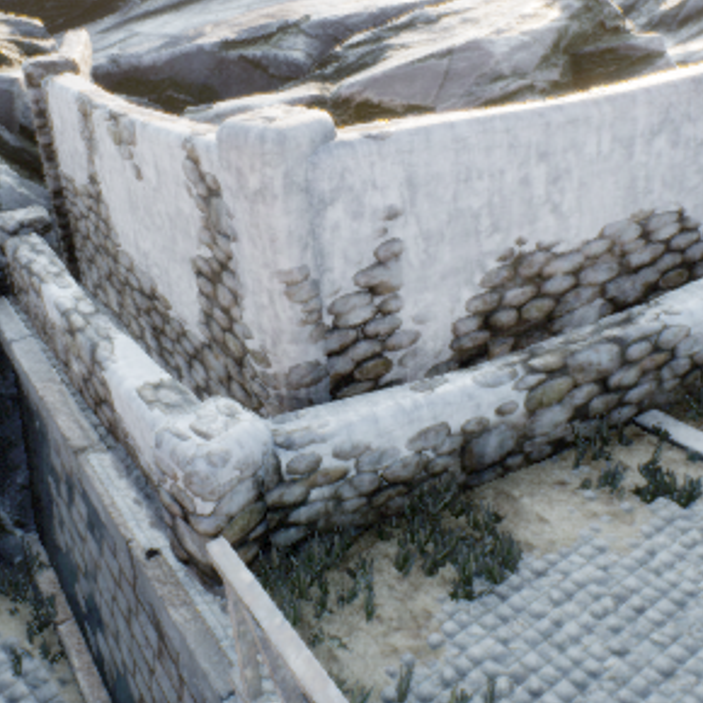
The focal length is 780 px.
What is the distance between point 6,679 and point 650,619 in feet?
24.5

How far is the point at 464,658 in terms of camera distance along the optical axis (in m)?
5.60

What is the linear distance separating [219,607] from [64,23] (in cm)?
1585

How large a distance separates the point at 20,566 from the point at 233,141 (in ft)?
26.1

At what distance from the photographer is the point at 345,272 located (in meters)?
6.06

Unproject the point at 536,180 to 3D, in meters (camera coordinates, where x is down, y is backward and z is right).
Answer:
(-1.49, -6.52, 1.56)

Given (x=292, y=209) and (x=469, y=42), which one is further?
(x=469, y=42)

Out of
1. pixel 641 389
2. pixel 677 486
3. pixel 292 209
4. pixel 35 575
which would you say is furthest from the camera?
pixel 35 575

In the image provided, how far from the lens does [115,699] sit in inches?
347

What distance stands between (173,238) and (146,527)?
2.56 meters

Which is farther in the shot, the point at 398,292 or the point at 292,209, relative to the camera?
the point at 398,292

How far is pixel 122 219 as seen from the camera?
850 centimetres

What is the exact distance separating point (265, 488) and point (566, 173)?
11.8 feet

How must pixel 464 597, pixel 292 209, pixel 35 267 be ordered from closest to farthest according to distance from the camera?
pixel 292 209 < pixel 464 597 < pixel 35 267

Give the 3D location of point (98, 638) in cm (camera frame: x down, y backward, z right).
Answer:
(299, -906, -278)

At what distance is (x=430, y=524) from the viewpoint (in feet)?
21.7

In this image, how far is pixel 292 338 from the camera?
606cm

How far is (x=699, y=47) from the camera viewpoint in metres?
14.3

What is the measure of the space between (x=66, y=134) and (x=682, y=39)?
12.1 meters

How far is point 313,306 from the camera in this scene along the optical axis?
19.8ft

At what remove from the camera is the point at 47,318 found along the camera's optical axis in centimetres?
905

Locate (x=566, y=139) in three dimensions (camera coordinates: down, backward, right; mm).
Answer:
(-1831, -6466, 1809)

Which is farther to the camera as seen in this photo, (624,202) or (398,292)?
(624,202)
